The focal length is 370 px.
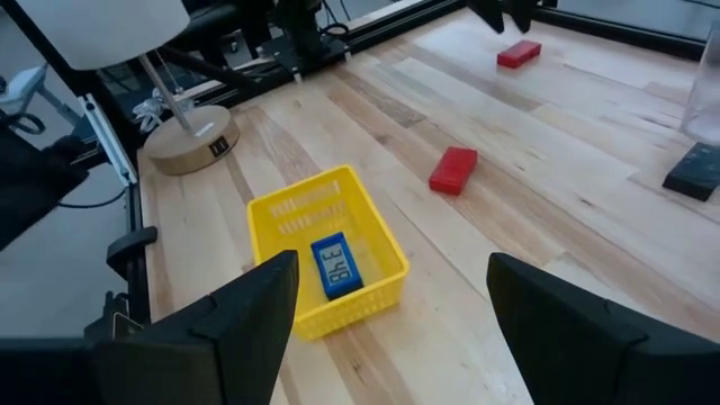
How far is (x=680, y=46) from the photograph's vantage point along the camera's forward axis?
49.0 cm

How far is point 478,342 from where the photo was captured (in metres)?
0.28

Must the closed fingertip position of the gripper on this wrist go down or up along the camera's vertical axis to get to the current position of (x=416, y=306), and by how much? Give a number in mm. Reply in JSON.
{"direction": "down", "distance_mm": 69}

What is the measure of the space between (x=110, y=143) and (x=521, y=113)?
0.60m

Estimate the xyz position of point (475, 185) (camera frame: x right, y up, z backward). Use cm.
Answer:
(12.8, 2.2, -40.3)

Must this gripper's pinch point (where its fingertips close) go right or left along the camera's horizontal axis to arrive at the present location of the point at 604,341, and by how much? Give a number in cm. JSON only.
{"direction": "right", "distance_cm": 3.1}

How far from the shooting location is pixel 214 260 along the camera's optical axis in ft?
1.33

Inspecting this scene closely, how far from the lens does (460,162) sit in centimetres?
40.9

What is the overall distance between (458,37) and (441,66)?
0.379 feet

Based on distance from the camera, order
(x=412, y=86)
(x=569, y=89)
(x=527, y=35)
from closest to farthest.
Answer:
(x=569, y=89) → (x=412, y=86) → (x=527, y=35)

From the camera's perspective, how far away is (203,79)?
0.72m

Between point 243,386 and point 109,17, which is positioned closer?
point 243,386

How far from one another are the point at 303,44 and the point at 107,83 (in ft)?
1.09

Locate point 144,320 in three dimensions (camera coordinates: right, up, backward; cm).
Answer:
(-21.6, -11.5, -36.4)

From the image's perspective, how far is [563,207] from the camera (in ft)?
1.17

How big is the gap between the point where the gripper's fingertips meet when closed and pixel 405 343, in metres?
0.21

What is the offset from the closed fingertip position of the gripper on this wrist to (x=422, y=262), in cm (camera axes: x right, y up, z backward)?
(4.9, -3.6, -23.6)

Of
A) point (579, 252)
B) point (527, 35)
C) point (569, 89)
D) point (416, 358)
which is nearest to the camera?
point (416, 358)

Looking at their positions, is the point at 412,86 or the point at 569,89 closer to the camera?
the point at 569,89

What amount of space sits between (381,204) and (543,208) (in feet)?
0.54

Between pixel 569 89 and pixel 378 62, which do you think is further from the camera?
pixel 378 62

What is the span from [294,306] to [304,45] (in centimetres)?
66.7

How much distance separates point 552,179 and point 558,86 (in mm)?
196

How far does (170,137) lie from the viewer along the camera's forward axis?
562 millimetres

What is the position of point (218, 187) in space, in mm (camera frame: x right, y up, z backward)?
(-193, 24, -500)

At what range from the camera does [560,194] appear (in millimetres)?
369

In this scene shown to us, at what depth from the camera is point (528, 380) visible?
3.38 inches
